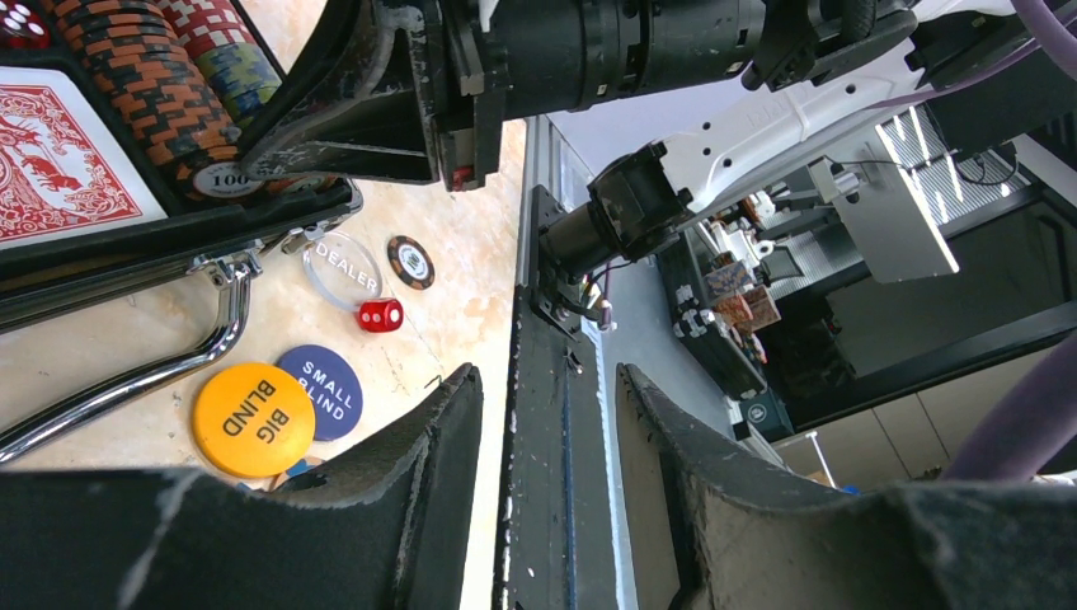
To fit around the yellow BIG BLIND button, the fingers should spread 4.8 cm.
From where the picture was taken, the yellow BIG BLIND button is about 22.6 cm away.
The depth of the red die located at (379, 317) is 29.9 cm.
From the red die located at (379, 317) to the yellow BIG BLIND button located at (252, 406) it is 8.7 cm.
